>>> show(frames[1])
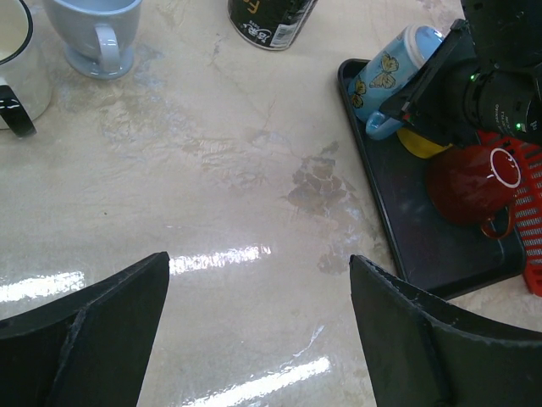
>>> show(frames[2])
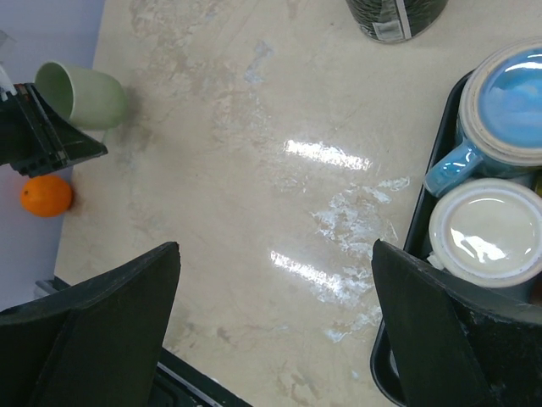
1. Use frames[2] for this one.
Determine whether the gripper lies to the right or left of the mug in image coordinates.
right
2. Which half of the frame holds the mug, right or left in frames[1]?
right
